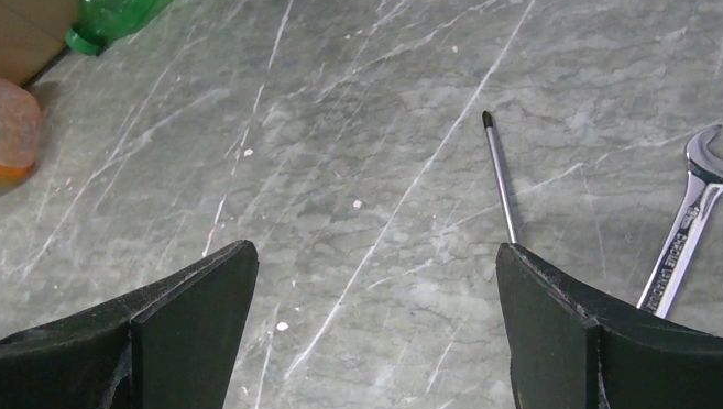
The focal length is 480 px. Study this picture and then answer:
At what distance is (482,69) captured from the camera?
0.321 m

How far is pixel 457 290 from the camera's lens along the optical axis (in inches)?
11.02

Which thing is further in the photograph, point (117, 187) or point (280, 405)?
point (117, 187)

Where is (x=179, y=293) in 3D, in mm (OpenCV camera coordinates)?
(-38, 18, 102)

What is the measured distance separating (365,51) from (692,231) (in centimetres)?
25.3

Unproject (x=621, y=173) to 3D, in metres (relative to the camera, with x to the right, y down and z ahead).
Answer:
(0.148, -0.018, 0.261)

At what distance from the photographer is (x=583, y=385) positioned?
80 millimetres

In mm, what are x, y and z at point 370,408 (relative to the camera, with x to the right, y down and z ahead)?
(6, 118, 280)

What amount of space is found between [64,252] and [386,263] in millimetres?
307

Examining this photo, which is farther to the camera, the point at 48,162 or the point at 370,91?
the point at 48,162

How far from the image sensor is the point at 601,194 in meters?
0.263

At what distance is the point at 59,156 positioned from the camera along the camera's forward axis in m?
0.487

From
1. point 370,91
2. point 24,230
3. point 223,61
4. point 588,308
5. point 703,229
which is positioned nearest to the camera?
point 588,308

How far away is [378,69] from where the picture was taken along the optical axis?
35.8 centimetres

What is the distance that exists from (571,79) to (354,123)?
151mm

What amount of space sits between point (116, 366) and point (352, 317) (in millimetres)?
230

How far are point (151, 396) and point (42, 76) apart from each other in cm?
58.7

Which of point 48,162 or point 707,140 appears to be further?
point 48,162

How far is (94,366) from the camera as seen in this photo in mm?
74

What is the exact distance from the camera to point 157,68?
18.52 inches

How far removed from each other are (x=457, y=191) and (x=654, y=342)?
234mm

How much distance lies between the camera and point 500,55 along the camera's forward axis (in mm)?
319

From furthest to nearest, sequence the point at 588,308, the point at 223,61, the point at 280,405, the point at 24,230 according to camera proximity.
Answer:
1. the point at 24,230
2. the point at 223,61
3. the point at 280,405
4. the point at 588,308
